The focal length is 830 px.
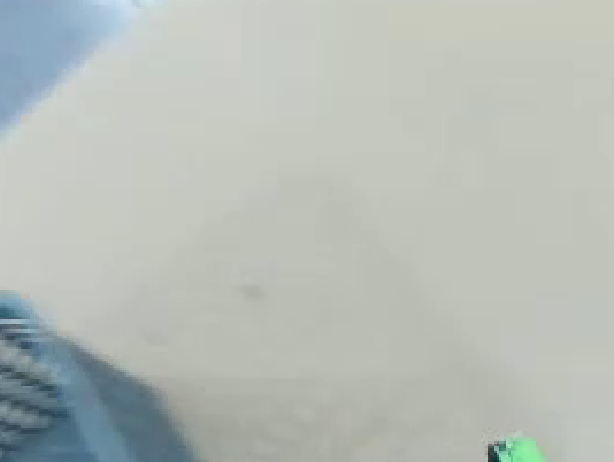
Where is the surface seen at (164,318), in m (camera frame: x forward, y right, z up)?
(0.426, -0.074, -0.045)

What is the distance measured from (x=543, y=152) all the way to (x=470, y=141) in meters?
0.038

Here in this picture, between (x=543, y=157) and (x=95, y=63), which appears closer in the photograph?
(x=543, y=157)

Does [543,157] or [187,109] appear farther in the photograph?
[187,109]

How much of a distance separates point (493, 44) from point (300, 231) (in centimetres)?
14.3

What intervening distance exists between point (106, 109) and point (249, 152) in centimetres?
9.6

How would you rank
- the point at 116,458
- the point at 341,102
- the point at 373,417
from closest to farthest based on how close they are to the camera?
the point at 116,458, the point at 373,417, the point at 341,102

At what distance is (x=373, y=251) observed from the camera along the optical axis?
0.412 meters

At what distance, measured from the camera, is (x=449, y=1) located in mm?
444

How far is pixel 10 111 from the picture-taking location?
159.8 centimetres

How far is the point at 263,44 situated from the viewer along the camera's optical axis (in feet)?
1.517

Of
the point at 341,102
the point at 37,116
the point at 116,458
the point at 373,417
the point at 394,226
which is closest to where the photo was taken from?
the point at 116,458

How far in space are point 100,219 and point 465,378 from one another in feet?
0.708

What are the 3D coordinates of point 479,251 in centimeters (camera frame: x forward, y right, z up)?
(39.9, 8.4, -1.0)

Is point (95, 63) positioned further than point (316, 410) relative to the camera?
Yes

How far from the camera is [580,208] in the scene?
0.393m

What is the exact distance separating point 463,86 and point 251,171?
120 millimetres

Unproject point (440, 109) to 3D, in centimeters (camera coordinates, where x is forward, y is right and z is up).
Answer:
(42.6, 6.9, 6.3)

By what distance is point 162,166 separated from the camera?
0.454m

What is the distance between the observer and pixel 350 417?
38.9 cm

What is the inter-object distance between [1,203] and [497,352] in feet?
0.969

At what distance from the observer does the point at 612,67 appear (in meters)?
0.410

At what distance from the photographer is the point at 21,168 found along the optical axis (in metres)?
0.476
